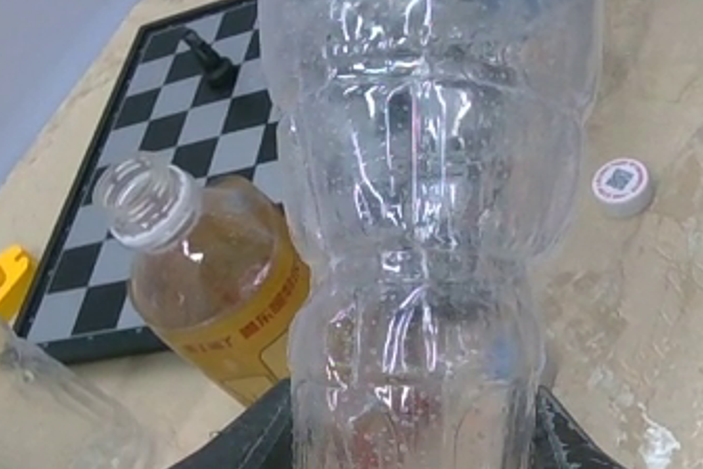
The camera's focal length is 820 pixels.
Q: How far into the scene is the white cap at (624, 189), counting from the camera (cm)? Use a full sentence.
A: The depth of the white cap at (624, 189) is 40.7 cm.
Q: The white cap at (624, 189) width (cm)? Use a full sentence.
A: For the white cap at (624, 189), the width is 2.9 cm.
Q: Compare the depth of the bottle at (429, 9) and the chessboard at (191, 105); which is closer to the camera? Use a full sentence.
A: Of the bottle at (429, 9) and the chessboard at (191, 105), the lower depth value goes to the bottle.
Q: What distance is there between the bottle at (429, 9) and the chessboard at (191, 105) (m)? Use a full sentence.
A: distance from the bottle at (429, 9) to the chessboard at (191, 105) is roughly 0.505 m
